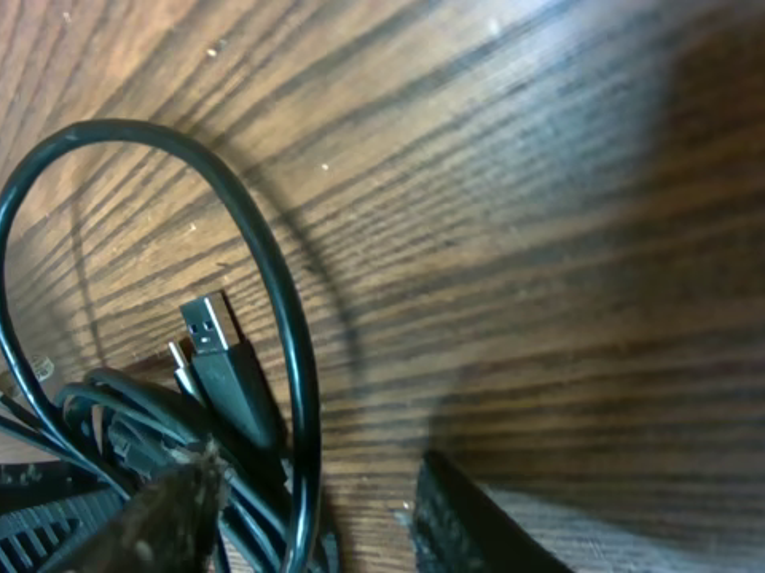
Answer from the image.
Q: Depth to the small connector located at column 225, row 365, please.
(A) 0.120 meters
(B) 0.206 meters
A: (A)
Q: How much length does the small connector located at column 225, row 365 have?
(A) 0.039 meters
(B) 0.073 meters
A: (A)
